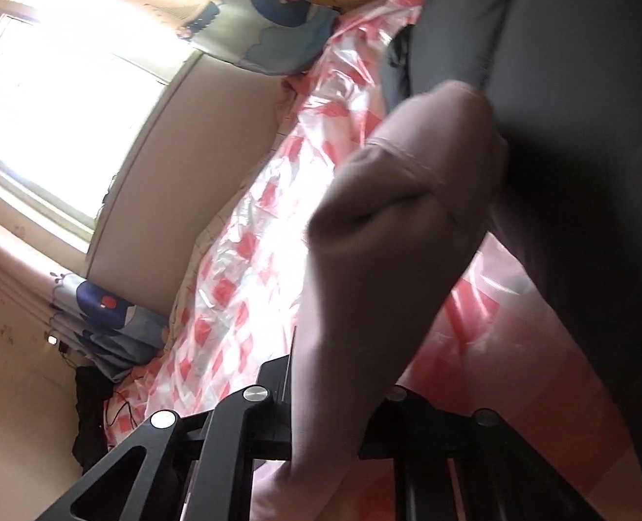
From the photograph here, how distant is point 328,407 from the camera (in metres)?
0.063

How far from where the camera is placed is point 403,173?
0.056 metres

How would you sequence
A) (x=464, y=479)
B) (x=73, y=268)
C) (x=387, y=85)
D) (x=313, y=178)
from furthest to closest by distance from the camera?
(x=73, y=268) → (x=313, y=178) → (x=387, y=85) → (x=464, y=479)

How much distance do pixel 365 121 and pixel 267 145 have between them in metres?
0.583

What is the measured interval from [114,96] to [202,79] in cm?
38.5

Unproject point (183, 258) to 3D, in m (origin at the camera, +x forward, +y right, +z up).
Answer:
(0.907, -0.444, 0.008)

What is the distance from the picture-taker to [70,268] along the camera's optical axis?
2.623 ft

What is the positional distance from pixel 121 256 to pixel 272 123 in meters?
0.652

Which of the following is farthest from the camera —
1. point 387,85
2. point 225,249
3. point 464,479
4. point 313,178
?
point 225,249

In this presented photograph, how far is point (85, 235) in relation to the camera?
0.873m

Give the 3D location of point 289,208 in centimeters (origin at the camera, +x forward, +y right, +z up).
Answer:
(46.5, -4.9, 8.1)

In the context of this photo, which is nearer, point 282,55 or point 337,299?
point 337,299

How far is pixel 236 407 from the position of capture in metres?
0.072

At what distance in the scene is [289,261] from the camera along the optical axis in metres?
0.399

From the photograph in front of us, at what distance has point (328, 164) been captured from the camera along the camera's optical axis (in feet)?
1.250

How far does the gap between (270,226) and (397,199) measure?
0.493 meters

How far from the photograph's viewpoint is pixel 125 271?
0.862 metres

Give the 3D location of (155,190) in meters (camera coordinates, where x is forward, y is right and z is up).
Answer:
(0.816, -0.508, 0.218)

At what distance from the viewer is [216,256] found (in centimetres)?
63.6

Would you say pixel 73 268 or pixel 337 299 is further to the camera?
pixel 73 268

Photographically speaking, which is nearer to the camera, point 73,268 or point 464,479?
point 464,479

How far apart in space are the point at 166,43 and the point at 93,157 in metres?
0.490

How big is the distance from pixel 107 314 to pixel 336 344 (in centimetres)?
102.4
